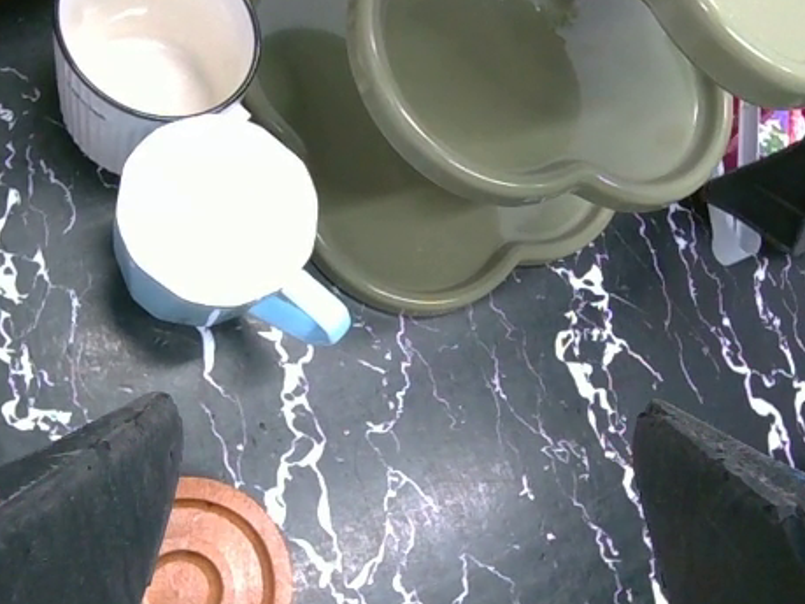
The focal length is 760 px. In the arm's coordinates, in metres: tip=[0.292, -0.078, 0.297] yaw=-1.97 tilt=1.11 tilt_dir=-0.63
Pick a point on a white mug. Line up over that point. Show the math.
White mug: at (153, 25)
Spot straight below the gripper: (185, 435)
Offset right in the picture ≈ -0.037 m
Offset up in the picture ≈ 0.183 m
Picture right, in the arm's axes = (cos(yaw), sin(yaw)) = (cos(-1.97), sin(-1.97)) = (-0.389, -0.921)
Picture up, in the arm's axes = (-sin(yaw), cos(yaw)) = (0.921, -0.389)
Move = offset right × picture right + offset up × picture up = -0.037 × (-0.389, -0.921) + 0.183 × (0.921, -0.389) = (0.183, -0.037) m
Target = tip + move = (0.292, -0.078) + (0.183, -0.037) = (0.475, -0.115) m
Length of the move = √(0.183² + (-0.037)²) = 0.187 m
Lined up before moving (within 0.02 m)? 0.187 ≥ 0.02, so no
